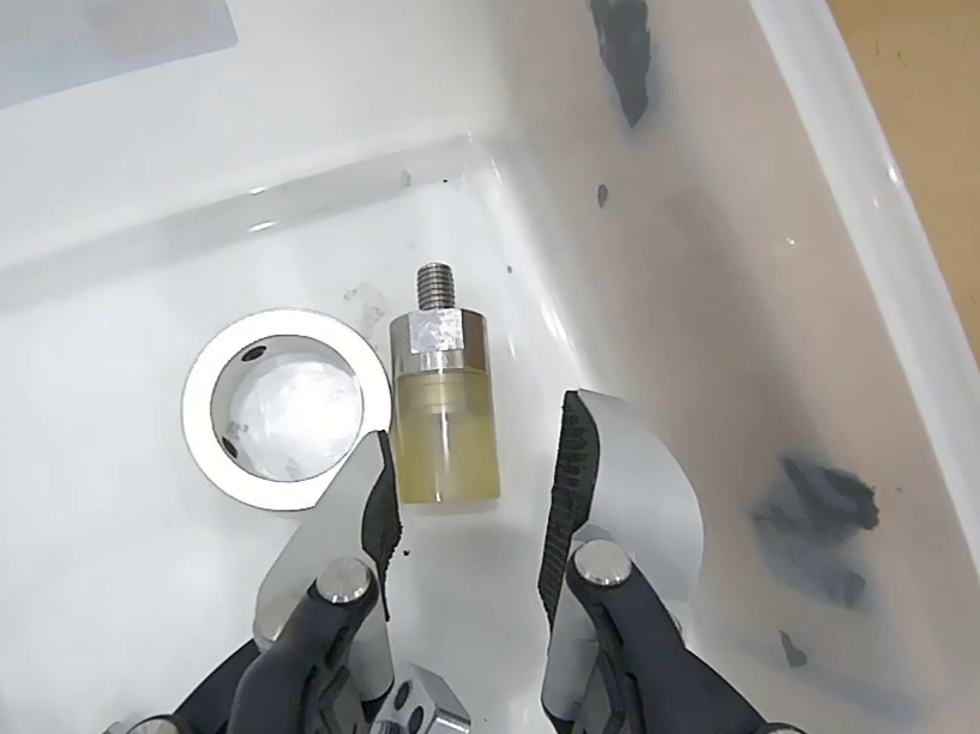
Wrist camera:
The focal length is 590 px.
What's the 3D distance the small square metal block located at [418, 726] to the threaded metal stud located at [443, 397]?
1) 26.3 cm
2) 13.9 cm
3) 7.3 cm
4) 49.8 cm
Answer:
3
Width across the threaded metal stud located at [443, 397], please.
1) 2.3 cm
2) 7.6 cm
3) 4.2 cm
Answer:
1
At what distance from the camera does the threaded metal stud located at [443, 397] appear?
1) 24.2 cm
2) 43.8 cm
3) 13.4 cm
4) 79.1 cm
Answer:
3
